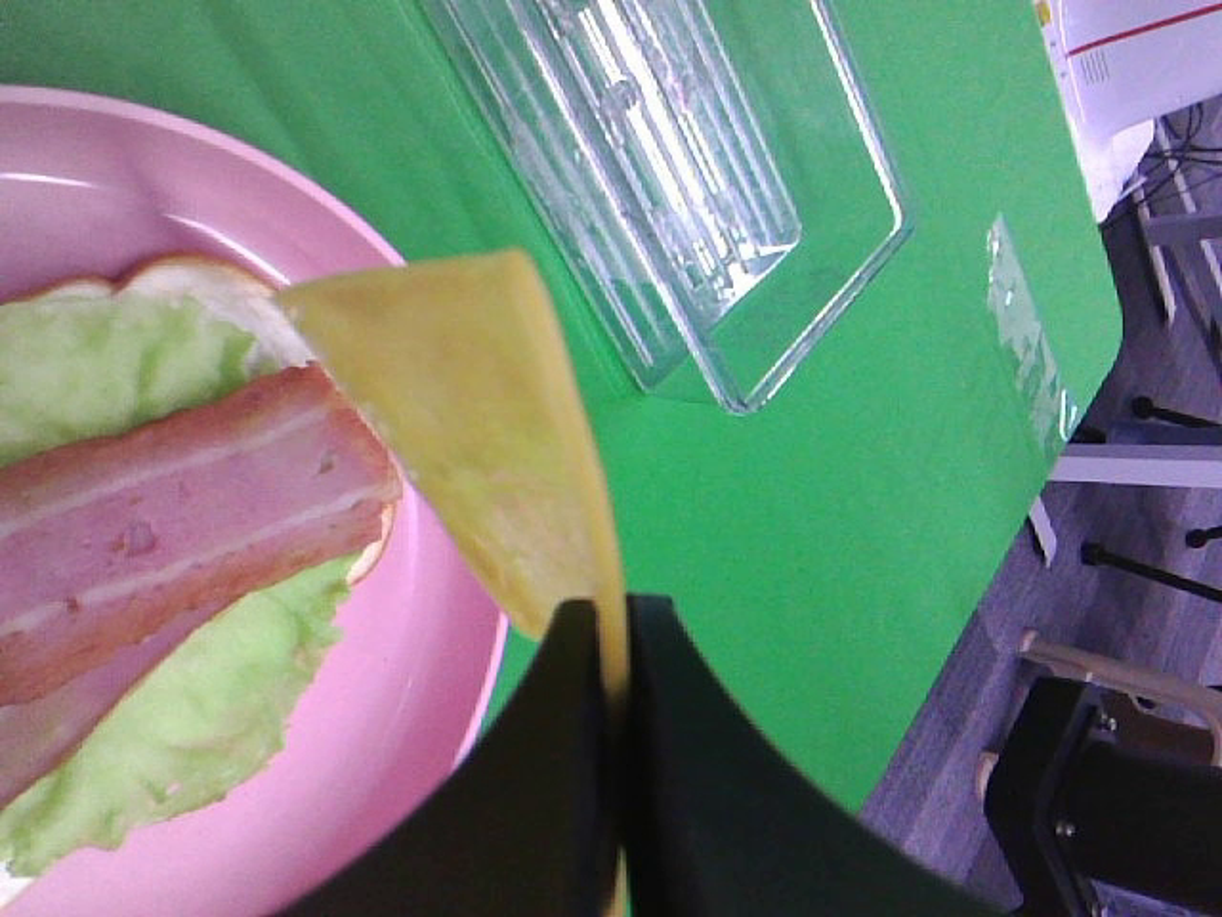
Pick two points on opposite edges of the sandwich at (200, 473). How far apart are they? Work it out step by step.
Actual size ≈ 12.7 cm
Opposite edges: (200, 256), (200, 807)
Size in the image = 807 − 256 = 551 px
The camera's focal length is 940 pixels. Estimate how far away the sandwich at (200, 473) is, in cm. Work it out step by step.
Distance from the camera = focal length × actual size ÷ size in the image = 940 × 12.7 ÷ 551 = 21.7 cm
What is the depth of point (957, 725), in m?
1.943
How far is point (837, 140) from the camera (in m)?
0.378
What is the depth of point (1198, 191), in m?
2.420
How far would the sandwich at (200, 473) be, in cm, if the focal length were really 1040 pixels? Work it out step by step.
Distance from the camera = focal length × actual size ÷ size in the image = 1040 × 12.7 ÷ 551 = 24.0 cm
